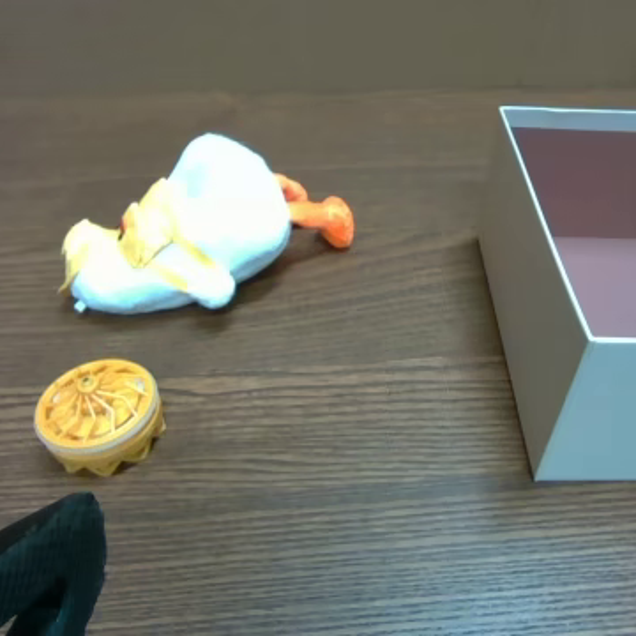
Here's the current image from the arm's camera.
> If we want the gripper farther from the round toy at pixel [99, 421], do we nudge it right or left?
A. right B. left
A
> Which way along the image's horizontal axis does the round toy need to go to meet the duck? Select left or right.
A. right B. left
A
> Ignoring horizontal offset, is the round toy down or up from the duck in the frame?
A. up B. down
B
